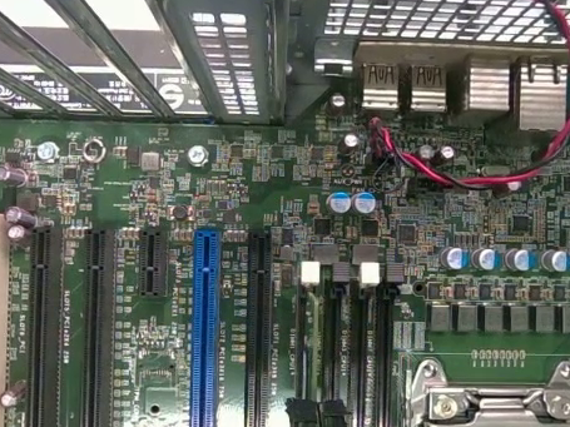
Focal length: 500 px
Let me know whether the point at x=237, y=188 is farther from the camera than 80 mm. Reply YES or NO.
YES
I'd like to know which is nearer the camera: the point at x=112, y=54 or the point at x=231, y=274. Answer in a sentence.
Of the point at x=112, y=54 and the point at x=231, y=274, the shallower in depth is the point at x=112, y=54.
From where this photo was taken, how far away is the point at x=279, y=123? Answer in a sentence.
Along the camera's viewing axis, the point at x=279, y=123 is 196 mm out.
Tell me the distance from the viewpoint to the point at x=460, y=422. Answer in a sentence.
Measured from the camera, the point at x=460, y=422 is 187 mm away.
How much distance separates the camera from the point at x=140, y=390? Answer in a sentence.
From the lens, the point at x=140, y=390 is about 192 mm away.
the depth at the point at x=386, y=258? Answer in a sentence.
The estimated depth of the point at x=386, y=258 from the camera is 196 mm.
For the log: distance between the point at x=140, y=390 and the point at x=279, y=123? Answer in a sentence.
The distance separating the point at x=140, y=390 and the point at x=279, y=123 is roughly 118 mm.
